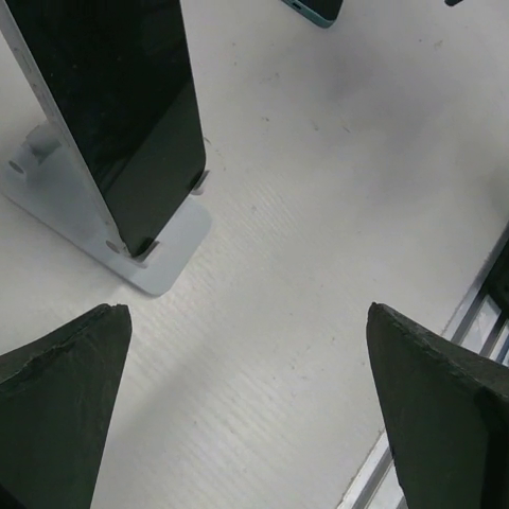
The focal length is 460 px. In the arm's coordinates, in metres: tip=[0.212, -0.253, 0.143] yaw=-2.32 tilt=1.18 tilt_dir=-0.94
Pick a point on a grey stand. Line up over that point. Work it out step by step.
Grey stand: at (42, 185)
Going straight down, the gripper lands at: (158, 343)
Offset right in the image ≈ -0.068 m
Offset up in the image ≈ 0.084 m
Image right, in the arm's axes = (cos(yaw), sin(yaw)) = (cos(-2.32), sin(-2.32)) = (-0.681, -0.732)
Image up, in the arm's axes = (-sin(yaw), cos(yaw)) = (0.732, -0.681)
Move = offset right * image right + offset up * image up = -0.068 * (-0.681, -0.732) + 0.084 * (0.732, -0.681) = (0.108, -0.007) m
New position = tip + move = (0.212, -0.253) + (0.108, -0.007) = (0.320, -0.260) m
Length of the move = sqrt(0.108^2 + (-0.007)^2) = 0.108 m
Lined up before the move (within 0.02 m)? 0.108 >= 0.02, so no
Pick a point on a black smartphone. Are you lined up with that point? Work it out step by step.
Black smartphone: at (107, 45)
Going straight down, the gripper lands at: (158, 343)
Offset right in the image ≈ -0.051 m
Offset up in the image ≈ 0.083 m
Image right, in the arm's axes = (cos(yaw), sin(yaw)) = (cos(-2.32), sin(-2.32)) = (-0.681, -0.732)
Image up, in the arm's axes = (-sin(yaw), cos(yaw)) = (0.732, -0.681)
Move = offset right * image right + offset up * image up = -0.051 * (-0.681, -0.732) + 0.083 * (0.732, -0.681) = (0.095, -0.019) m
New position = tip + move = (0.212, -0.253) + (0.095, -0.019) = (0.307, -0.272) m
Length of the move = sqrt(0.095^2 + (-0.019)^2) = 0.097 m
Lined up (within 0.02 m)? 0.097 >= 0.02, so no
